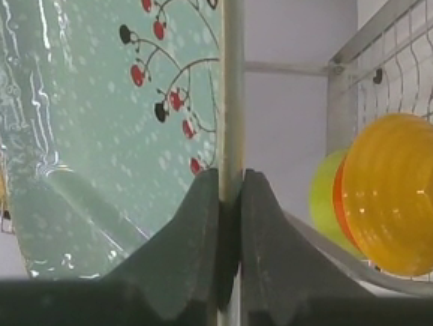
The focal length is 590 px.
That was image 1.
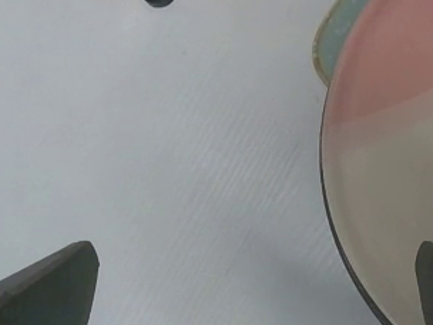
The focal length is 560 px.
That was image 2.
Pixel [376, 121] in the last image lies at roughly 9 inches from the camera.
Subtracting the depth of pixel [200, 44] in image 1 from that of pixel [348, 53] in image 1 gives 24 inches.
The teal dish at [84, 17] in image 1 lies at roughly 8 inches from the camera.
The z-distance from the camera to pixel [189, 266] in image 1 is 3 inches.
